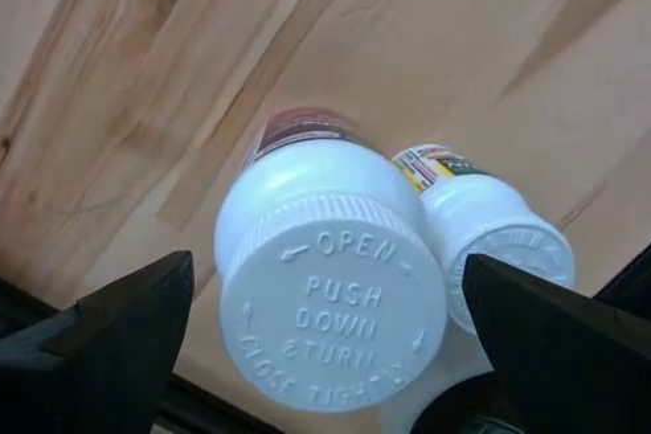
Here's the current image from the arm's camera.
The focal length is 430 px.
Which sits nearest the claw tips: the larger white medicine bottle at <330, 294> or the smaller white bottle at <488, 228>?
The larger white medicine bottle.
